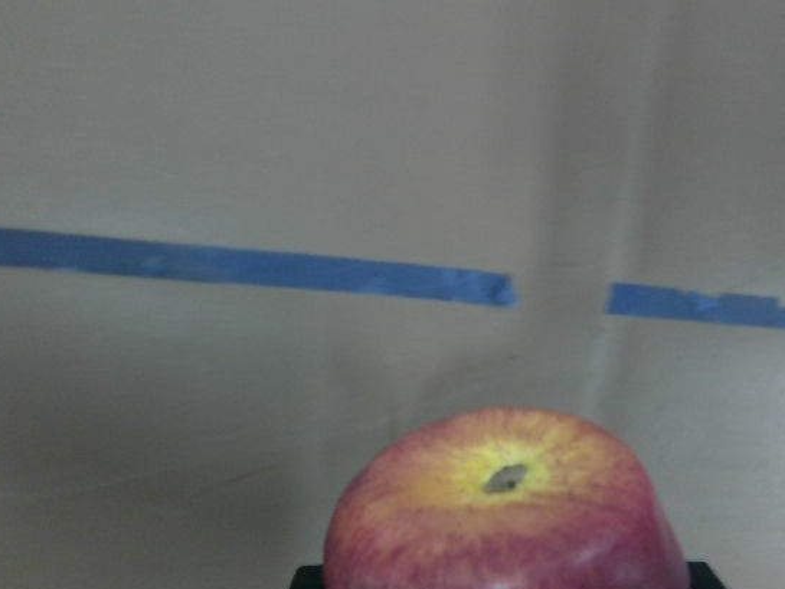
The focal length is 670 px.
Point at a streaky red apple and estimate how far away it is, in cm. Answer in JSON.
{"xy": [504, 575], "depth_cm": 11.4}
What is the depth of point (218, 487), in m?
0.20
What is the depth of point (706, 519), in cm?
22.5
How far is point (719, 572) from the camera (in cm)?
23.0
